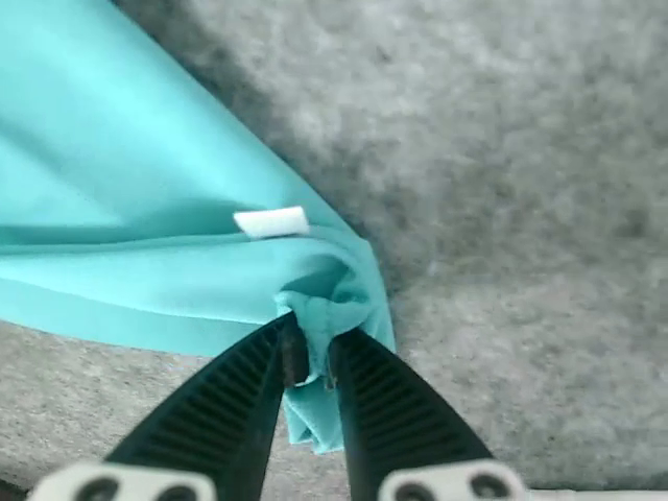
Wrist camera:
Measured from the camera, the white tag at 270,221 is 0.116 metres away.
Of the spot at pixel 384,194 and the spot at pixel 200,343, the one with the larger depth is the spot at pixel 200,343.
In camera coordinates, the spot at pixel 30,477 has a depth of 0.245 metres.
